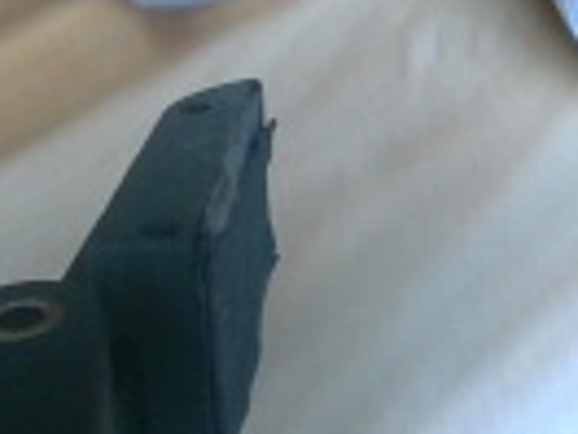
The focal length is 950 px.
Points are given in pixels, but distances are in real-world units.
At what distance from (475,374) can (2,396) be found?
0.442ft

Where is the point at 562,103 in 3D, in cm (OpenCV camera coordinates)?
(6.2, -2.6, 20.9)

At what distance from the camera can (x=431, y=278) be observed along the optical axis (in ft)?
0.642

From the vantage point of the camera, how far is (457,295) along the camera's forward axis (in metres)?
0.195

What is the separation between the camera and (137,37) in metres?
0.205

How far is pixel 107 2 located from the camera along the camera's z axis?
0.665 ft

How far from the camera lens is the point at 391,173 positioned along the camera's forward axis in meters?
0.202

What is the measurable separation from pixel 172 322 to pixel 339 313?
0.112 metres

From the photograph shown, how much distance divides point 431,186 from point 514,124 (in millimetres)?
24

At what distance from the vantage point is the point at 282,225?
198mm

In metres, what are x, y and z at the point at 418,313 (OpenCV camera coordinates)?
(0.027, 0.020, 0.193)

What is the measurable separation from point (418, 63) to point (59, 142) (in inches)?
3.10

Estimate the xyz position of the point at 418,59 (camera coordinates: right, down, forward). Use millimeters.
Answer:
(29, -35, 211)

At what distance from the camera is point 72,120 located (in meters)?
0.203

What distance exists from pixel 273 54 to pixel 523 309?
7.7cm

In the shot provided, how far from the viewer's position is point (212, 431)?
0.087 meters

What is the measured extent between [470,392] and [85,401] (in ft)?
0.433

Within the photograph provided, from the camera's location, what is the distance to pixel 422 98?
20.8 centimetres
